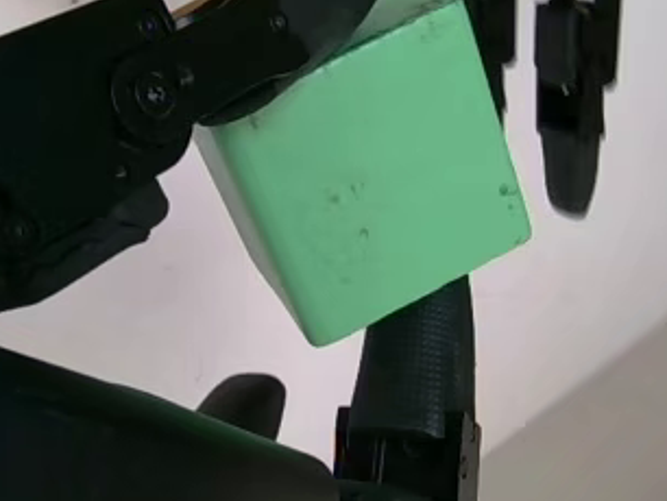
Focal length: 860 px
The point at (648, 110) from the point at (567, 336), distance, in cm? 22.5 centimetres
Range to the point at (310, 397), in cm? 57.0 centimetres
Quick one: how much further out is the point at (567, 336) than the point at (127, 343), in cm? 39.1 centimetres
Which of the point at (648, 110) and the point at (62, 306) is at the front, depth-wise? the point at (62, 306)
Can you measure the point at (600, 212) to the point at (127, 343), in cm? 45.8 centimetres
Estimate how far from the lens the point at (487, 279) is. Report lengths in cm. 66.2 centimetres
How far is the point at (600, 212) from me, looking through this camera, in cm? 73.8 centimetres
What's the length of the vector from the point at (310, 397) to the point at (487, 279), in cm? 17.7 centimetres
